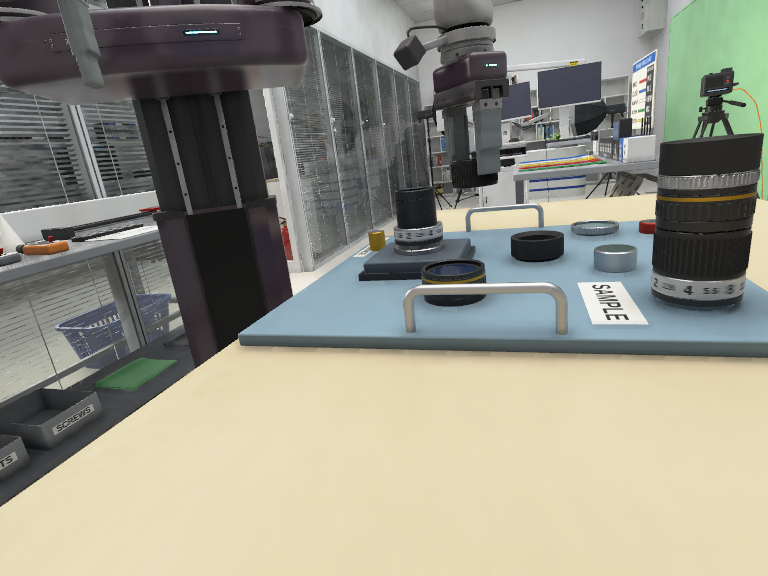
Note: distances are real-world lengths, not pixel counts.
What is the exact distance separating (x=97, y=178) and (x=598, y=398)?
7.787 feet

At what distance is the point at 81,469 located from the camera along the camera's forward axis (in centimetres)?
24.4

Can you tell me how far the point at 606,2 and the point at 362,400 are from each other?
9.271m

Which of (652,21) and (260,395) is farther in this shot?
(652,21)

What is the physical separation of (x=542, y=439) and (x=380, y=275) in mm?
296

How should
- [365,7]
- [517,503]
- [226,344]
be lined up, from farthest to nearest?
[365,7] > [226,344] > [517,503]

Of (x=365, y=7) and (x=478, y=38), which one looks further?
(x=365, y=7)

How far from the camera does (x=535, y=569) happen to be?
0.157 meters

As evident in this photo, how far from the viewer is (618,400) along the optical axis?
24.8cm

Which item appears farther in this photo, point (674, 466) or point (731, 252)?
point (731, 252)

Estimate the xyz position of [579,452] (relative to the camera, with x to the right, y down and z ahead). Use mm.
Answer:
(94, 79, 211)

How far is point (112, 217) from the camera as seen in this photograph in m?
2.005

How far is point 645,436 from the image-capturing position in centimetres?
21.7

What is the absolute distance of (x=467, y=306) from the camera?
384mm

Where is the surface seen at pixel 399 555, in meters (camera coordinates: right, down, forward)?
(0.006, 0.103, 0.169)

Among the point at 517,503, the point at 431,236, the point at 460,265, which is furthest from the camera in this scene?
the point at 431,236

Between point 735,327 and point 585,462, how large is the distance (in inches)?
6.71

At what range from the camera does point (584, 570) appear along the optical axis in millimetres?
155

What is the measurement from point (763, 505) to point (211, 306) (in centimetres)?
94.4

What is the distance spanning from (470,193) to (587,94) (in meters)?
4.085

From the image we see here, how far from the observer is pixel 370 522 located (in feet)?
0.609

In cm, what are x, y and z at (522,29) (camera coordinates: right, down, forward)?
(243.8, -455.0, 775.3)

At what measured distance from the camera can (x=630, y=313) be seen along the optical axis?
329 mm
